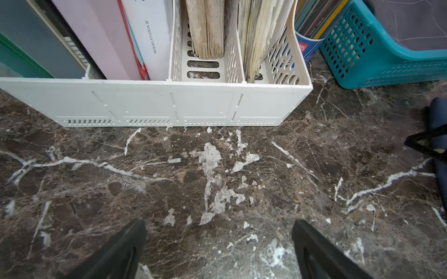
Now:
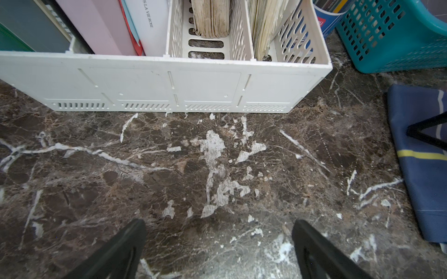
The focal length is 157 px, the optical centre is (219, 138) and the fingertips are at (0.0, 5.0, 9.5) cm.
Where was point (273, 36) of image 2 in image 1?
[263, 58]
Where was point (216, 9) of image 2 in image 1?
[212, 35]
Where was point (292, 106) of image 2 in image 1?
[282, 119]
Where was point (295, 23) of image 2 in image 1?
[281, 48]
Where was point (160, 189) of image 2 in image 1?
[161, 198]
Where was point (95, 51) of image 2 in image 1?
[106, 76]
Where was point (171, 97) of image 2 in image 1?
[172, 113]
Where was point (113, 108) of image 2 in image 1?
[118, 123]
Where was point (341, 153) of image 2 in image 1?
[328, 162]
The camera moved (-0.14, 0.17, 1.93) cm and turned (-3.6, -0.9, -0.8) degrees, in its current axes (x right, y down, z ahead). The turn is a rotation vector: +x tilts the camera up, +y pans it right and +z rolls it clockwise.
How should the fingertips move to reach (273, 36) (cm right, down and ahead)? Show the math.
Same point in image 1: (263, 58)
Lens distortion: small
Corrected for the turn = (263, 58) rotated by (3.6, 0.9, 0.8) degrees = (269, 45)
Shift in y = 45 - 36 = 9 px, too small to triangulate
Depth ≈ 22.4 cm
Right of the camera ≈ 7.8 cm
Down from the camera ≈ -13.7 cm
Offset = (right, down, depth) - fingertips = (7.8, -13.7, 22.4) - (0.0, 5.0, 9.5) = (7.8, -18.7, 12.9) cm
Between the fingers? no
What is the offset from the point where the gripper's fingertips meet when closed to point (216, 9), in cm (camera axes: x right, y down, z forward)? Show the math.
Same point in image 1: (212, 35)
Lens distortion: small
Corrected for the turn = (212, 35) rotated by (3.6, 0.9, 0.8) degrees = (216, 20)
Shift in y = 20 - 9 = 11 px
Pixels from centre = 20 - 138 = -118 px
Depth = (focal length × move down - pixels from centre × move ahead) / shift = (157 × 0.17 - (-118) × 1.93) / 11 = (26.69 - (-227.74)) / 11 = 254.43 / 11 = 23.1 cm
Right of the camera ≈ -0.4 cm
Down from the camera ≈ -17.9 cm
Offset = (right, down, depth) - fingertips = (-0.4, -17.9, 23.1) - (0.0, 5.0, 9.5) = (-0.4, -22.9, 13.6) cm
Between the fingers? no
